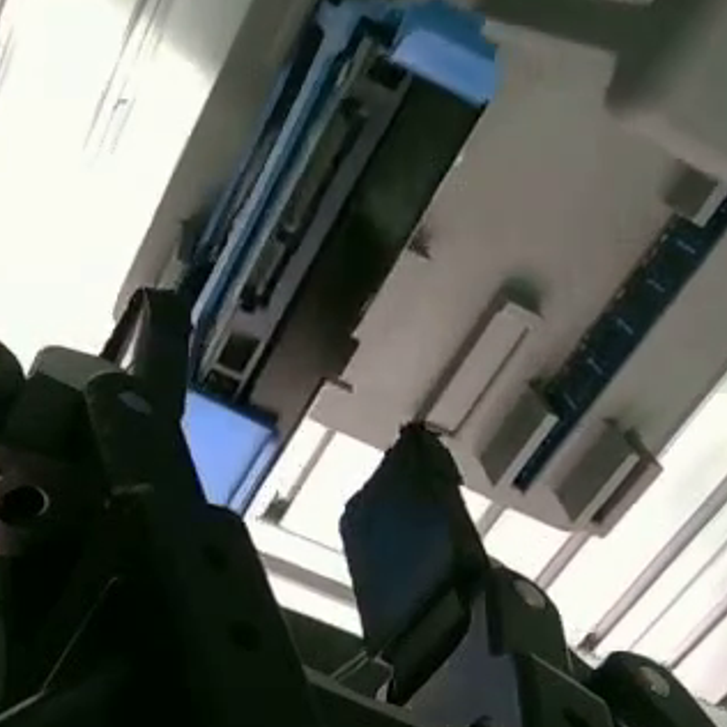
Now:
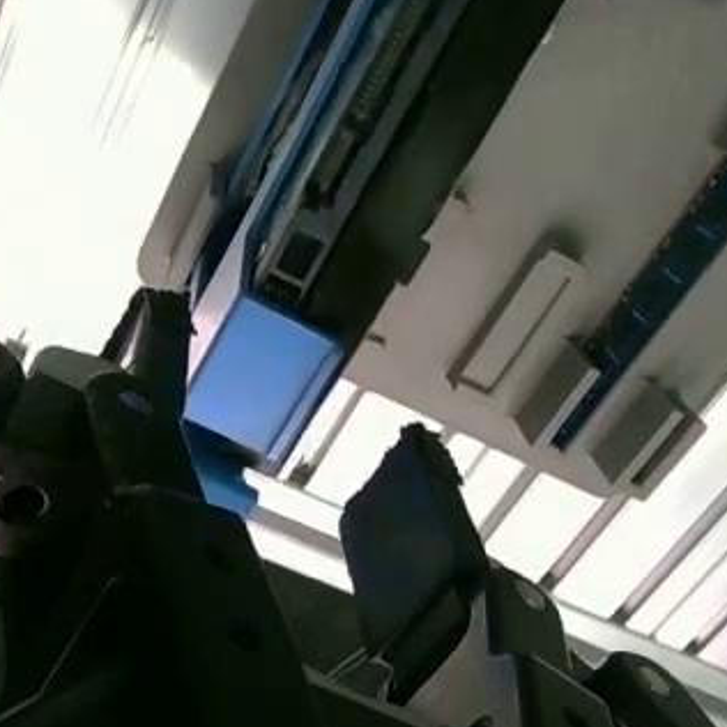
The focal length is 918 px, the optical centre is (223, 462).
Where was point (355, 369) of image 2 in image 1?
[324, 412]
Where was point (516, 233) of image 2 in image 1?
[475, 286]
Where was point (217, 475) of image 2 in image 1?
hidden
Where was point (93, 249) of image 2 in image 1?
[70, 299]
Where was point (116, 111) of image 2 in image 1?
[90, 170]
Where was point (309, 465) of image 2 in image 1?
[284, 501]
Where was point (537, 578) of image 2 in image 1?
hidden
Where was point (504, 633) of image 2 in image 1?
on the gripper
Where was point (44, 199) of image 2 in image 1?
[23, 252]
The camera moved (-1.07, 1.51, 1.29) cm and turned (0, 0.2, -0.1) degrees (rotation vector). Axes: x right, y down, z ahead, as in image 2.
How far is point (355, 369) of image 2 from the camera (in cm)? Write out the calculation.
Match in image 1: (324, 412)
Lens distortion: small
Corrected for the turn = (324, 412) rotated by (0, -0.2, 0.1) degrees = (321, 412)
Parallax in y = 412 - 369 = 43 px
Pixels from centre = 412 - 462 = -50 px
Depth = (focal length × move down - pixels from centre × move ahead) / parallax = (918 × 1.51 - (-50) × 1.29) / 43 = (1386.18 - (-64.5)) / 43 = 1450.68 / 43 = 33.7 cm
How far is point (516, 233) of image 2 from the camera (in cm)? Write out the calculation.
Match in image 1: (475, 286)
Lens distortion: small
Corrected for the turn = (475, 286) rotated by (0, -0.2, 0.1) degrees = (472, 287)
Parallax in y = 287 - 233 = 54 px
Pixels from centre = 287 - 462 = -175 px
Depth = (focal length × move down - pixels from centre × move ahead) / parallax = (918 × 1.51 - (-175) × 1.29) / 54 = (1386.18 - (-225.75)) / 54 = 1611.93 / 54 = 29.9 cm
